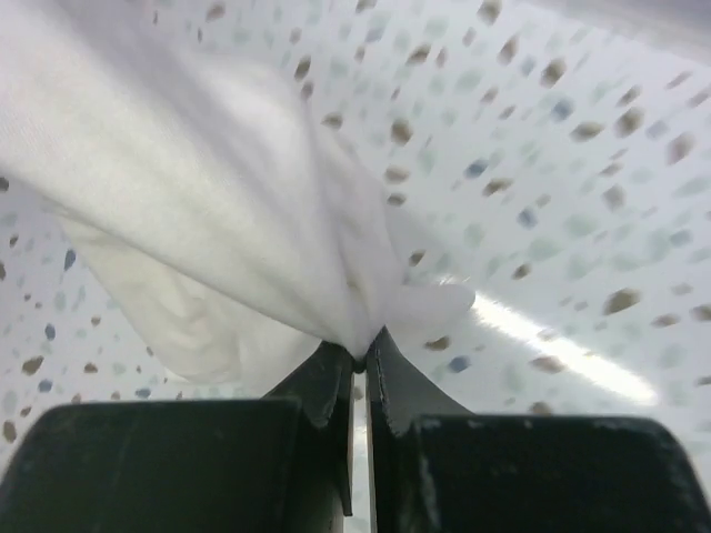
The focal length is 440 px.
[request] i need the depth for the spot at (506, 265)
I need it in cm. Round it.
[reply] approx. 33 cm
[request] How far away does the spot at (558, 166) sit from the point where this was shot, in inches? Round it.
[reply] approx. 13 in
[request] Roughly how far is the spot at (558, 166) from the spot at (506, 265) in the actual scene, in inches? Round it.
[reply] approx. 3 in
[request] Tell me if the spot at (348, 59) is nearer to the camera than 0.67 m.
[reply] yes
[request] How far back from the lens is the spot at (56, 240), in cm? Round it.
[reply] approx. 42 cm
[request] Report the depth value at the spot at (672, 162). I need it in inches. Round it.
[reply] approx. 12 in
